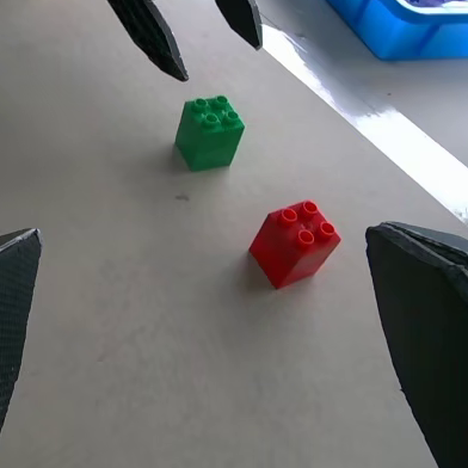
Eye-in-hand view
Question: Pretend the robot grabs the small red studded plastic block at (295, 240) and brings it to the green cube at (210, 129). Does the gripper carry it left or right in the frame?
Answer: left

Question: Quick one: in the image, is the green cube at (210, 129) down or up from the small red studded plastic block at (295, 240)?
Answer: up

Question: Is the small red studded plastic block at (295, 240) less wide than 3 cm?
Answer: no

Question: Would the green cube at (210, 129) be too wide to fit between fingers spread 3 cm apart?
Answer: yes

